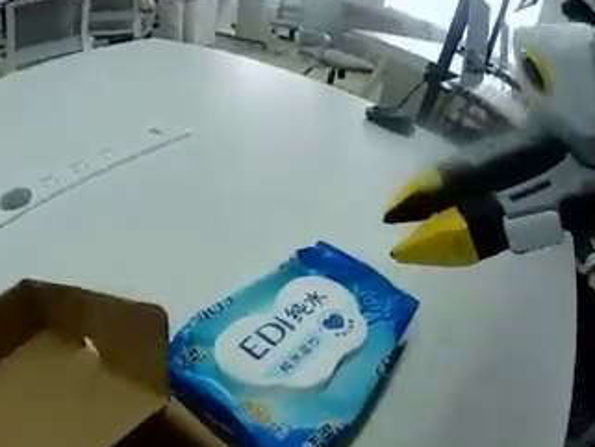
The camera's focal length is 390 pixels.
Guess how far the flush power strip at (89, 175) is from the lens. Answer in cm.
40.3 cm
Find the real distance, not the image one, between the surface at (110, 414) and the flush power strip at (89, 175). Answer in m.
0.342 m
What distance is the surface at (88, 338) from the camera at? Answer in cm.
18.0 cm
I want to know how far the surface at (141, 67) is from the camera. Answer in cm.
75.7 cm
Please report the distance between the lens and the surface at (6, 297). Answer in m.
0.203 m
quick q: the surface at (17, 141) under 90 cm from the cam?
yes
